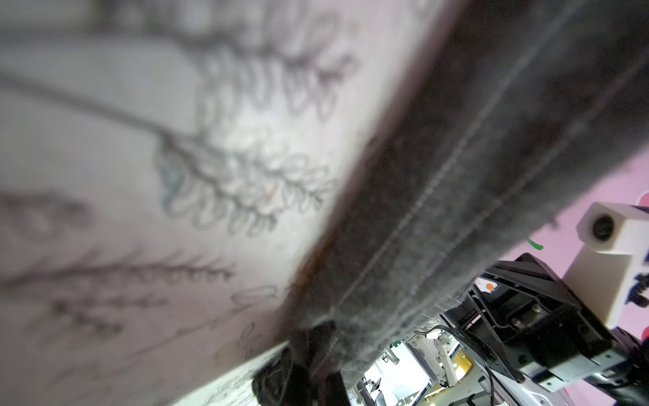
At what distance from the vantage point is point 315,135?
34 millimetres

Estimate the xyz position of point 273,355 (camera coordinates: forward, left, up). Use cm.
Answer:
(9.6, 1.8, -5.6)

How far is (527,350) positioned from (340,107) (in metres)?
0.259

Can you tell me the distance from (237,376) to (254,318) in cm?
4.5

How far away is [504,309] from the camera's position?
20.3 centimetres

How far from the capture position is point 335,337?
0.068m

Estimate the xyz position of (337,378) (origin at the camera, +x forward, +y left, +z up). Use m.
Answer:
(0.068, -0.007, -0.047)

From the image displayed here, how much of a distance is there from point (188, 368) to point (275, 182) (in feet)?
0.166

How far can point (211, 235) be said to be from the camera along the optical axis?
33 mm

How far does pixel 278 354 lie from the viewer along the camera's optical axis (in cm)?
10.0

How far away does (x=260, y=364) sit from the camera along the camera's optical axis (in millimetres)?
95

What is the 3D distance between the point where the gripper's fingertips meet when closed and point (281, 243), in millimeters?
69

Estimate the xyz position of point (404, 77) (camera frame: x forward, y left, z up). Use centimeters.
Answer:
(3.6, -1.4, 2.0)

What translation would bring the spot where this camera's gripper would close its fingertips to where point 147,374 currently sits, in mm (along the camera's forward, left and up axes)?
(-49, 33, 21)

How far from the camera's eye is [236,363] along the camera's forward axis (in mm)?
74

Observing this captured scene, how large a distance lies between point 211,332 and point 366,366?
5.4cm

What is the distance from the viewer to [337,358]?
71mm

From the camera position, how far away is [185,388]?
63 mm

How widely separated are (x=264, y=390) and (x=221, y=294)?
88 millimetres

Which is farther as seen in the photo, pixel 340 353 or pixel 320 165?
pixel 340 353

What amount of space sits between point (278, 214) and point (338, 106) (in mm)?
18

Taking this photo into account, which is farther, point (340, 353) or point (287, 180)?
point (340, 353)
